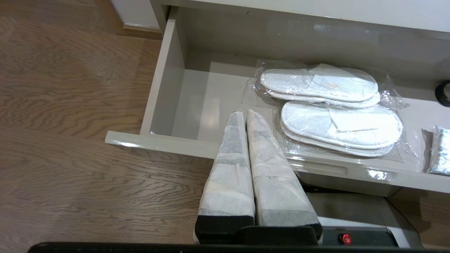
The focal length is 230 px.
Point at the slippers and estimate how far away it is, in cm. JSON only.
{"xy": [337, 112], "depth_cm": 52.9}
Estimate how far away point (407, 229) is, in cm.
64.1
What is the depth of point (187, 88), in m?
0.589
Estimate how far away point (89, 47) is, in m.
1.079
